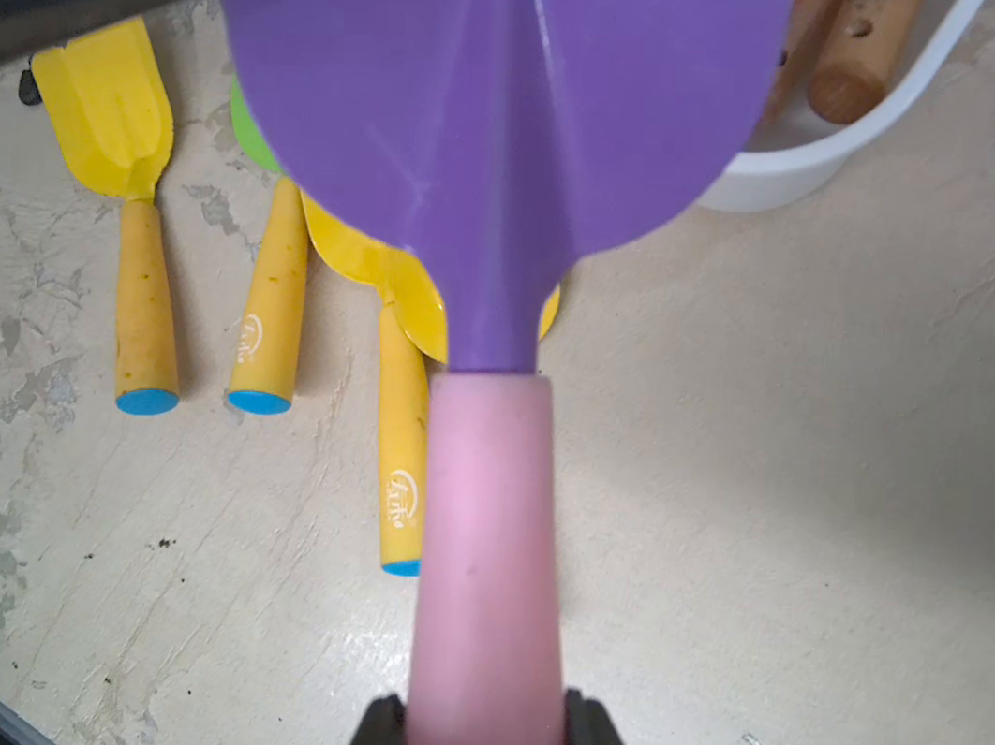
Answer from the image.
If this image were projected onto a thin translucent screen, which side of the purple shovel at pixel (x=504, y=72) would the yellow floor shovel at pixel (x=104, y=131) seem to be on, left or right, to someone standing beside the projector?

left

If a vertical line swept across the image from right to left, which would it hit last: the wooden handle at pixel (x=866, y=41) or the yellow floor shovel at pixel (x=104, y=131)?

the yellow floor shovel

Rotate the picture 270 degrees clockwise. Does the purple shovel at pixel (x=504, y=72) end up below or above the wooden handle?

below

